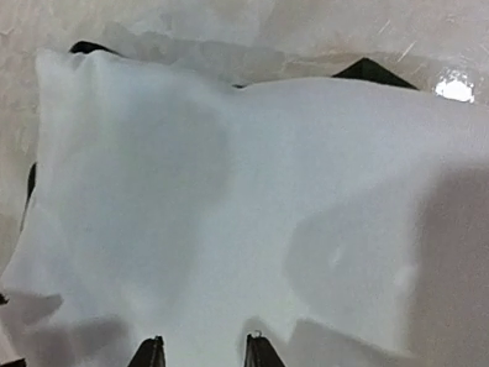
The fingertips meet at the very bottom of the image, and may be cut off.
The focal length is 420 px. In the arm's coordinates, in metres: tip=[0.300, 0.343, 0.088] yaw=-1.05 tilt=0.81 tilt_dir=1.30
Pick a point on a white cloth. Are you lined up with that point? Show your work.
White cloth: pixel (366, 224)
Where the gripper would land if lowered vertically: (314, 290)
Offset right in the picture ~ 0.019 m
Offset up in the picture ~ 0.026 m
Picture right, in the arm's axes = (cos(yaw), sin(yaw)) = (cos(-1.05), sin(-1.05)) = (0.498, -0.867)
Picture up, in the arm's axes = (-sin(yaw), cos(yaw)) = (0.867, 0.498)
Move = offset right * picture right + offset up * picture up = 0.019 * (0.498, -0.867) + 0.026 * (0.867, 0.498) = (0.032, -0.004) m
New position = tip + move = (0.300, 0.343) + (0.032, -0.004) = (0.332, 0.339) m
Length of the move = sqrt(0.032**2 + (-0.004)**2) = 0.032 m
Lined up (within 0.02 m)? 0.032 >= 0.02, so no
